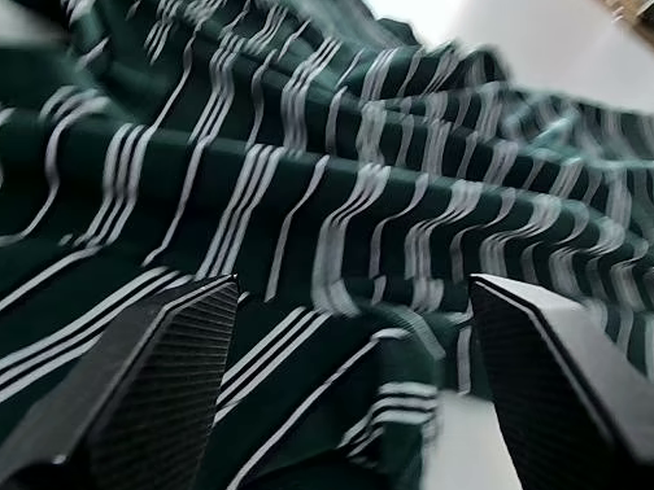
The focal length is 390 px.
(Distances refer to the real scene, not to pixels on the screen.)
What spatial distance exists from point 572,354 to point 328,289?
0.319 feet

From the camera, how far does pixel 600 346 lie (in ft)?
0.192

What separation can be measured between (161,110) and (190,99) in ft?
0.050

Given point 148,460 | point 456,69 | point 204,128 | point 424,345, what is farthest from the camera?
point 456,69

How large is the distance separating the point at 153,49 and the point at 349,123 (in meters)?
0.104

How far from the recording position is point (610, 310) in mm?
173

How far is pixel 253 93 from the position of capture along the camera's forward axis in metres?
0.198

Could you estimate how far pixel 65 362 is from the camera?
114mm

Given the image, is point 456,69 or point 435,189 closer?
point 435,189

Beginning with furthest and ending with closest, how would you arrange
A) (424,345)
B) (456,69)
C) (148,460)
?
(456,69) → (424,345) → (148,460)

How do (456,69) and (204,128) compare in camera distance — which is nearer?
(204,128)

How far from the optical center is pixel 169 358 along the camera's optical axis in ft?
0.228

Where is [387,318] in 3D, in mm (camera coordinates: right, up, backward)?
(22, -26, -138)

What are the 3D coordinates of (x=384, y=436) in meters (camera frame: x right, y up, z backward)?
(0.016, -0.054, -0.109)

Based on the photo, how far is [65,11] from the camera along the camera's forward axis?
20.0 centimetres

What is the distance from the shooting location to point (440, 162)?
201mm

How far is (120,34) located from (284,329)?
174 millimetres

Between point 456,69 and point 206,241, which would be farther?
point 456,69

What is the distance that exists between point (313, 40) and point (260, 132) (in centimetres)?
10.1

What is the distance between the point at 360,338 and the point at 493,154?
0.133 metres

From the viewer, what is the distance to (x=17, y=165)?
0.136 m

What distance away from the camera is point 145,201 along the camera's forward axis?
14.3 centimetres

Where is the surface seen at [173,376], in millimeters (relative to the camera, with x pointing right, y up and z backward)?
(-27, -23, -71)
